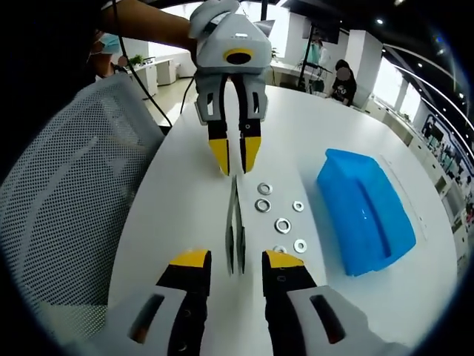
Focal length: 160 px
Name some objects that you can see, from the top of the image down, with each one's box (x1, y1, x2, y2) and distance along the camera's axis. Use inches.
1. white cabinet: [156, 59, 176, 85]; 109.6 in
2. white cabinet: [129, 64, 158, 99]; 83.0 in
3. metal washer: [257, 182, 273, 196]; 7.9 in
4. metal washer: [255, 198, 271, 213]; 7.2 in
5. metal washer: [293, 201, 304, 212]; 7.3 in
6. metal washer: [293, 239, 307, 254]; 6.0 in

